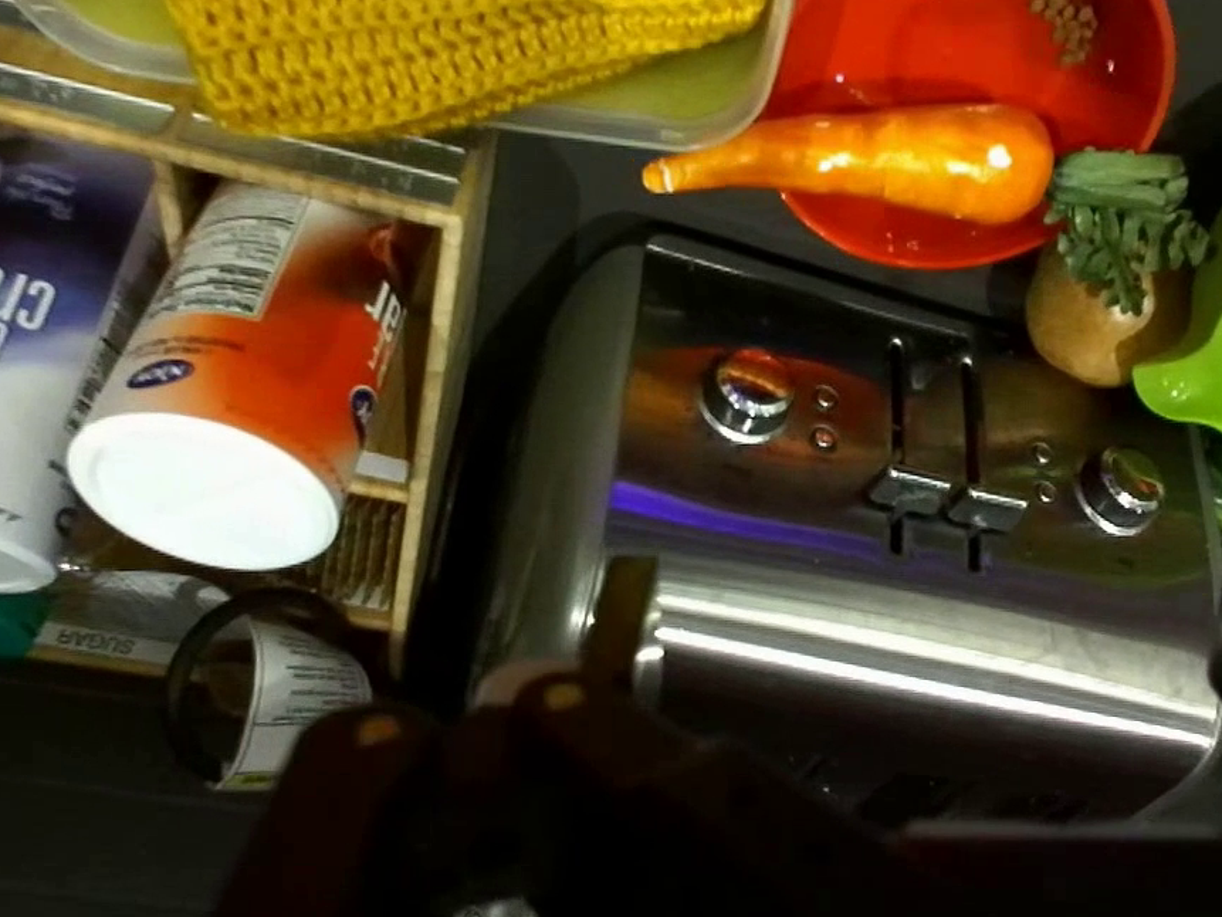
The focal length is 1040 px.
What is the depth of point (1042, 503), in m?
0.425
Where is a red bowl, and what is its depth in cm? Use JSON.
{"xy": [892, 243], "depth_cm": 39.9}
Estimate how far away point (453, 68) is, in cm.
33.4
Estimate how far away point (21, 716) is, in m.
0.542
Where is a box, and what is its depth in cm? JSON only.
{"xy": [437, 378], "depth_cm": 41.2}
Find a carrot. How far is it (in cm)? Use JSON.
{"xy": [927, 158], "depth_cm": 35.2}
